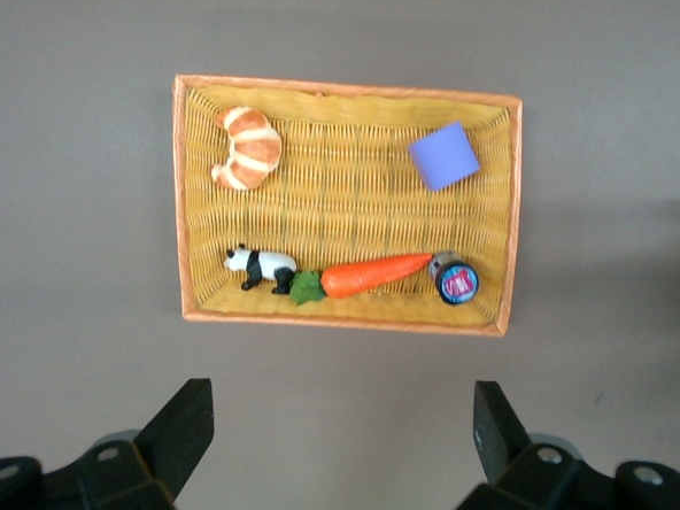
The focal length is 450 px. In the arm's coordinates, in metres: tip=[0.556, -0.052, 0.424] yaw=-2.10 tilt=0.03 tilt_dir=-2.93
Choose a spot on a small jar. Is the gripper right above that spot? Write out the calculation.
Small jar: pixel (455, 279)
Spot straight below the gripper: (356, 250)
Error right in the picture ~ 0.113 m
Error up in the picture ~ -0.024 m
Picture right, in the arm's axes = (cos(yaw), sin(yaw)) = (cos(-2.10), sin(-2.10)) = (-0.505, -0.863)
Picture up, in the arm's axes = (-sin(yaw), cos(yaw)) = (0.863, -0.505)
Move = error right * picture right + error up * picture up = 0.113 * (-0.505, -0.863) + (-0.024) * (0.863, -0.505) = (-0.078, -0.085) m
Target = tip + move = (0.556, -0.052) + (-0.078, -0.085) = (0.478, -0.137) m
Length of the move = sqrt((-0.078)**2 + (-0.085)**2) = 0.115 m
Lined up (within 0.02 m)? 0.115 >= 0.02, so no
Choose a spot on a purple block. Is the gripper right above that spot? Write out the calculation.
Purple block: pixel (442, 156)
Spot straight below the gripper: (356, 250)
Error right in the picture ~ 0.102 m
Error up in the picture ~ 0.114 m
Picture right, in the arm's axes = (cos(yaw), sin(yaw)) = (cos(-2.10), sin(-2.10)) = (-0.505, -0.863)
Picture up, in the arm's axes = (-sin(yaw), cos(yaw)) = (0.863, -0.505)
Move = error right * picture right + error up * picture up = 0.102 * (-0.505, -0.863) + 0.114 * (0.863, -0.505) = (0.047, -0.146) m
Target = tip + move = (0.556, -0.052) + (0.047, -0.146) = (0.603, -0.198) m
Length of the move = sqrt(0.047**2 + (-0.146)**2) = 0.153 m
Lined up (within 0.02 m)? 0.153 >= 0.02, so no
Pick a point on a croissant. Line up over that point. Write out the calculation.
Croissant: pixel (254, 159)
Spot straight below the gripper: (356, 250)
Error right in the picture ~ -0.115 m
Error up in the picture ~ 0.118 m
Picture right, in the arm's axes = (cos(yaw), sin(yaw)) = (cos(-2.10), sin(-2.10)) = (-0.505, -0.863)
Picture up, in the arm's axes = (-sin(yaw), cos(yaw)) = (0.863, -0.505)
Move = error right * picture right + error up * picture up = -0.115 * (-0.505, -0.863) + 0.118 * (0.863, -0.505) = (0.160, 0.040) m
Target = tip + move = (0.556, -0.052) + (0.160, 0.040) = (0.716, -0.012) m
Length of the move = sqrt(0.160**2 + 0.040**2) = 0.165 m
Lined up before moving (within 0.02 m)? 0.165 >= 0.02, so no
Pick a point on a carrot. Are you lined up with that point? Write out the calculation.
Carrot: pixel (348, 279)
Spot straight below the gripper: (356, 250)
Error right in the picture ~ -0.011 m
Error up in the picture ~ -0.033 m
Picture right, in the arm's axes = (cos(yaw), sin(yaw)) = (cos(-2.10), sin(-2.10)) = (-0.505, -0.863)
Picture up, in the arm's axes = (-sin(yaw), cos(yaw)) = (0.863, -0.505)
Move = error right * picture right + error up * picture up = -0.011 * (-0.505, -0.863) + (-0.033) * (0.863, -0.505) = (-0.023, 0.026) m
Target = tip + move = (0.556, -0.052) + (-0.023, 0.026) = (0.533, -0.026) m
Length of the move = sqrt((-0.023)**2 + 0.026**2) = 0.035 m
Lined up (within 0.02 m)? 0.035 >= 0.02, so no
